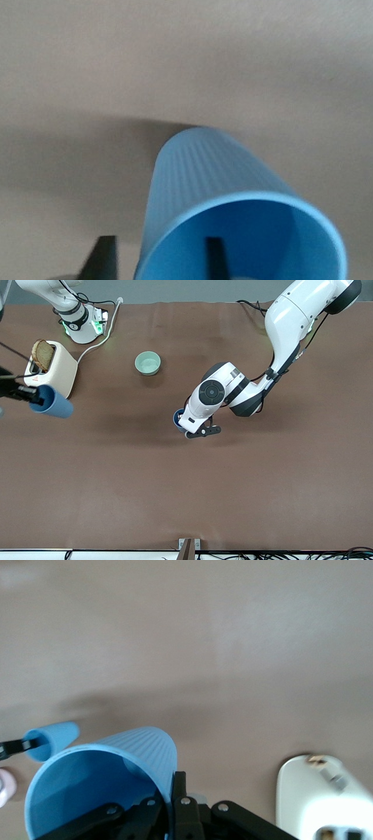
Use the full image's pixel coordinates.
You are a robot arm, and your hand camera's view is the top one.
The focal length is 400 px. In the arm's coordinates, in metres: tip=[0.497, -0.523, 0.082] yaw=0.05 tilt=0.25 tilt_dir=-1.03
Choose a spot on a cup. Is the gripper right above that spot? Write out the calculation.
Cup: pixel (210, 193)
Where the gripper would land: (159, 275)
Gap right in the picture ~ 0.017 m
Gap up in the picture ~ 0.048 m
Picture right, in the arm's axes = (cos(yaw), sin(yaw)) = (cos(0.05), sin(0.05)) = (0.999, 0.050)
Picture up, in the arm's axes = (-sin(yaw), cos(yaw)) = (-0.050, 0.999)
Move = gap right * picture right + gap up * picture up = 0.017 * (0.999, 0.050) + 0.048 * (-0.050, 0.999) = (0.015, 0.049) m
New position = tip + move = (0.497, -0.523) + (0.015, 0.049) = (0.512, -0.474) m
Distance to move = sqrt(0.015**2 + 0.049**2) = 0.051 m
Lined up (within 0.02 m)? 0.051 >= 0.02, so no
